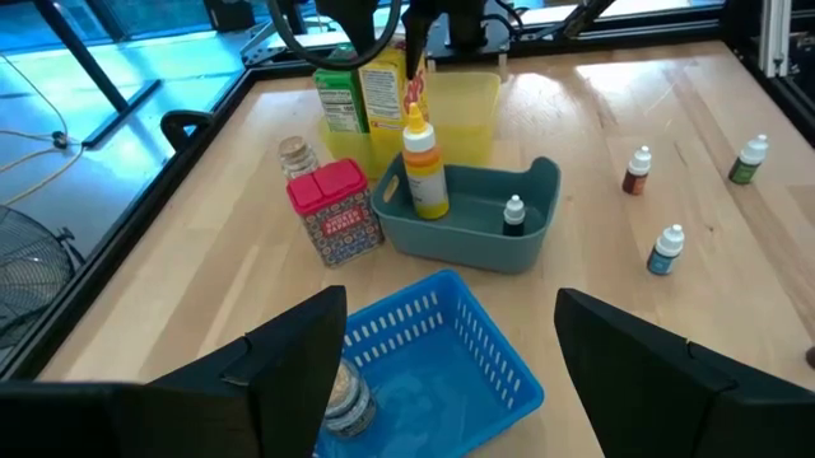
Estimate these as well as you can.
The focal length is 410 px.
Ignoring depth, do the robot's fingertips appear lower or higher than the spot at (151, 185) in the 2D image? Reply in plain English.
In the 2D image, the robot's fingertips appear lower than the spot at (151, 185).
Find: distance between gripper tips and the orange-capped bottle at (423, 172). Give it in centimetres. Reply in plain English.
The orange-capped bottle at (423, 172) is located 27.2 centimetres from the end effector's fingertips.
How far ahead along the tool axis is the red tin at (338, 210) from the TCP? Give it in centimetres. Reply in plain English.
The forward offset of the red tin at (338, 210) from the gripper's fingertips along the approach axis is 24.1 centimetres.
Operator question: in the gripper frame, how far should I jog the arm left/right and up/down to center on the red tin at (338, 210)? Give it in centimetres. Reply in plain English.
To line the gripper up with the red tin at (338, 210) in its own frame, it should move 7.4 centimetres to the left and 4.7 centimetres down.
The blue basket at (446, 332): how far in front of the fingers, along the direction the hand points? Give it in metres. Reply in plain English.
Measured along the approach axis, the fingertips are short of the blue basket at (446, 332) by 0.183 metres.
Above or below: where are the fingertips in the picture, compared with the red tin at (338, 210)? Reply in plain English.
In the picture, the fingertips are below the red tin at (338, 210).
